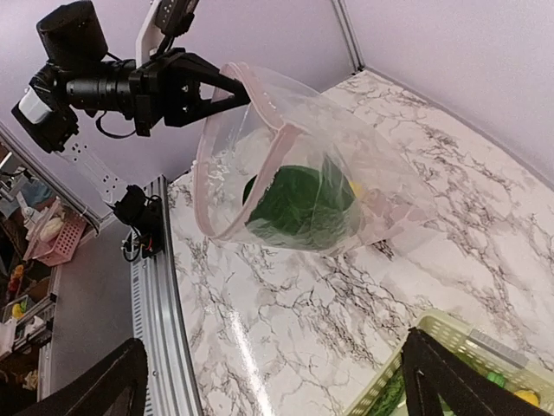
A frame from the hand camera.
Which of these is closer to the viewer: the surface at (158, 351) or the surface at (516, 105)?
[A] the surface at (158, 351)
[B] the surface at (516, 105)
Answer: B
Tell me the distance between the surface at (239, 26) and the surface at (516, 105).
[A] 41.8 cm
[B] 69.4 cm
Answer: B
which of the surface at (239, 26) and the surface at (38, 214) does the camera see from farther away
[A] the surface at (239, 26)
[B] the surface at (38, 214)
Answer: B
